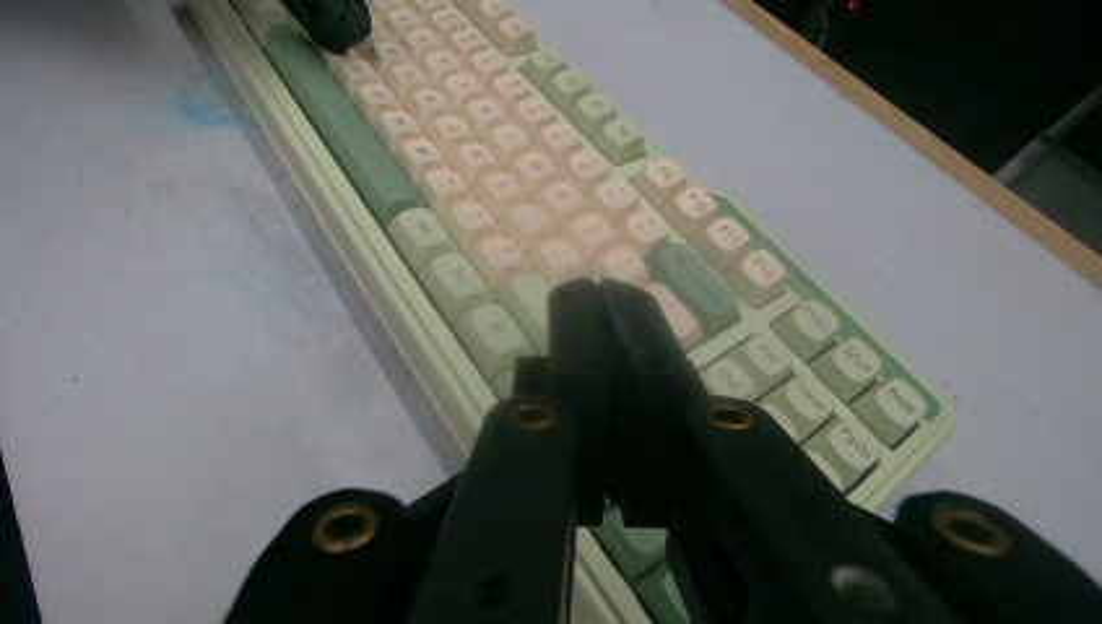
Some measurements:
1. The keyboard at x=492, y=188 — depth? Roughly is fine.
It's 21 cm away.
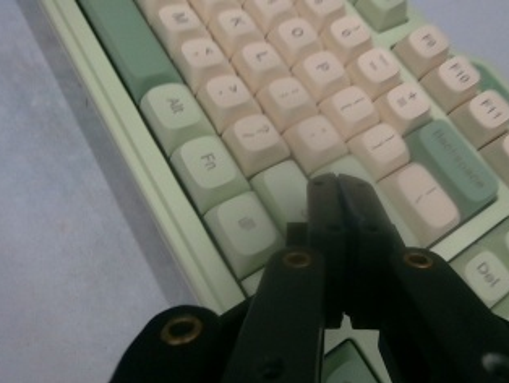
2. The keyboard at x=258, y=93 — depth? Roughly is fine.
It's 13 cm away.
